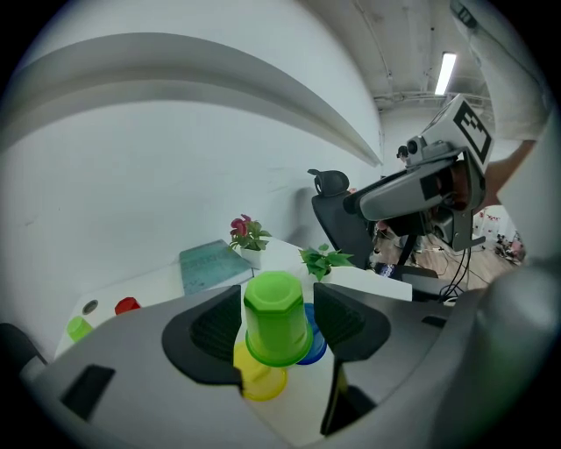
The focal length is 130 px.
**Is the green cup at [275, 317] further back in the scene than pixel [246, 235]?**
no

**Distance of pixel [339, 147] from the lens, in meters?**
1.147 meters

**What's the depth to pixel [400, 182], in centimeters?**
8.2 centimeters

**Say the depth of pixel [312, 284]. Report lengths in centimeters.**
27.8 centimeters

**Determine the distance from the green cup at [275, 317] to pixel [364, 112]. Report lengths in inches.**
92.5 inches

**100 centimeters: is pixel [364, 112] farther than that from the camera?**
yes

